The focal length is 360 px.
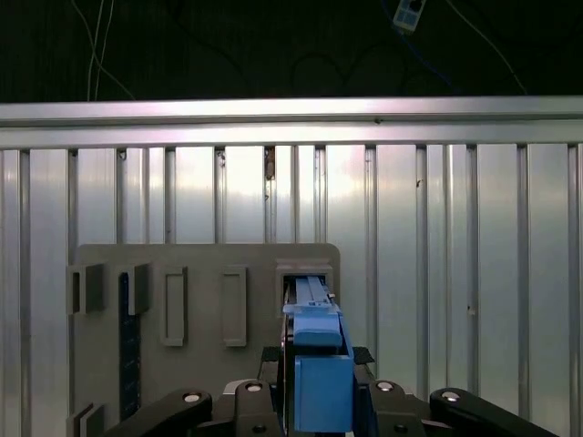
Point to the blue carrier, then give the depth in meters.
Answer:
[319,383], 0.140 meters

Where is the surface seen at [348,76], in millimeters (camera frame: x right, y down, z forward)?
(177, -445, 1090)

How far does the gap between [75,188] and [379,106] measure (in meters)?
0.25

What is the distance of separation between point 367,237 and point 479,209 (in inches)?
3.57

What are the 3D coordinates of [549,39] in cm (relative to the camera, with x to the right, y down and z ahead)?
(79.0, -56.1, 108.5)

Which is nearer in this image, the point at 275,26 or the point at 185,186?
the point at 185,186

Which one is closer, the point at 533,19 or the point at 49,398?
the point at 49,398

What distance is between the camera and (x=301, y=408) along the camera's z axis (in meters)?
0.14

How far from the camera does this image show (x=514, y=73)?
3.562 feet

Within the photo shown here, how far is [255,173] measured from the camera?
28.6 cm

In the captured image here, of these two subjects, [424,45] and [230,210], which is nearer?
[230,210]

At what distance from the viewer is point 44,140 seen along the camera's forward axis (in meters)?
0.29

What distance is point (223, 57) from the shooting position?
3.615 feet

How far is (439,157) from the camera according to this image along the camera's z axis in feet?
0.93

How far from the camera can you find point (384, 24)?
42.79 inches

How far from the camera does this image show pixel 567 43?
1.08 metres

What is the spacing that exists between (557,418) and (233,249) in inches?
11.16

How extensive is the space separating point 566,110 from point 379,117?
144mm
